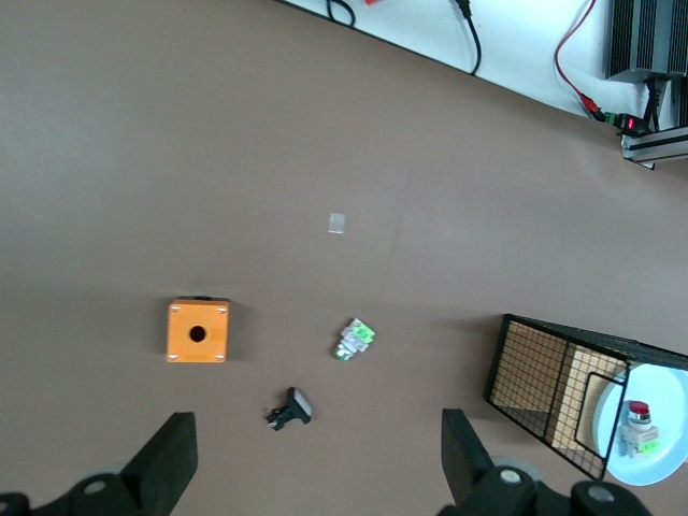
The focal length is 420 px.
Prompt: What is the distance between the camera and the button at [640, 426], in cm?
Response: 57.6 cm

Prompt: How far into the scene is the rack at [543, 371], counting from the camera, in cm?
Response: 62.2 cm

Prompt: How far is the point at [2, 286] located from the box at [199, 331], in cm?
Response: 26.1 cm

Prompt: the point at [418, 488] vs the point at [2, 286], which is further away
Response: the point at [418, 488]

